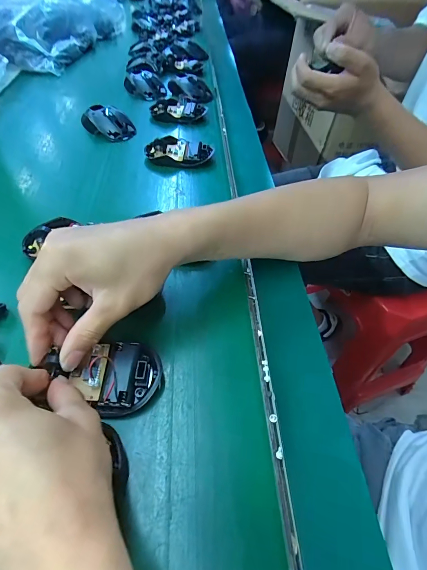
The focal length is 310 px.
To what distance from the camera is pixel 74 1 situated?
0.75 metres

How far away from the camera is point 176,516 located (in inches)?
7.28

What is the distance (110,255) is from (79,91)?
68.2cm

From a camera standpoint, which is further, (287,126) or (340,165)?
(287,126)

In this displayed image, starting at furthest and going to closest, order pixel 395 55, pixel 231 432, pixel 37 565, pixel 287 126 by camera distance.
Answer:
pixel 287 126, pixel 395 55, pixel 231 432, pixel 37 565

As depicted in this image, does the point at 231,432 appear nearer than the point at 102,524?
No

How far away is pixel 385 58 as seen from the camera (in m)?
0.58

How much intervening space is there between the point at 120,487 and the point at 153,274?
138 millimetres

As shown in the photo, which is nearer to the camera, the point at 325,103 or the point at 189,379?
the point at 189,379

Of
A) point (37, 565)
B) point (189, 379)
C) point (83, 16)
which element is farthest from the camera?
point (83, 16)

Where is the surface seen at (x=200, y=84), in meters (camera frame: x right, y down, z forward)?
(-0.025, -0.375, 0.600)

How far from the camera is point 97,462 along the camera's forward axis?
150 millimetres

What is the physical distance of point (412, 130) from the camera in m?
0.46

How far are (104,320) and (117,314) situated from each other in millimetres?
10

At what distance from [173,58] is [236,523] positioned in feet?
2.80

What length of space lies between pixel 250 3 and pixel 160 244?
2276 mm

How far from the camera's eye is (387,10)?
38.57 inches

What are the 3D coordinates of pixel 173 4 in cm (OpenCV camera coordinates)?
(-13.5, -94.0, 107.5)

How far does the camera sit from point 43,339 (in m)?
0.21

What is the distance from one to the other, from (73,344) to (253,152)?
39.8cm

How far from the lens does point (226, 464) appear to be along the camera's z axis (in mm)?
207

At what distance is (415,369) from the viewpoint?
0.94m

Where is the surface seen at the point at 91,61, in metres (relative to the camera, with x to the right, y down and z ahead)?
(-0.279, -0.509, 0.721)
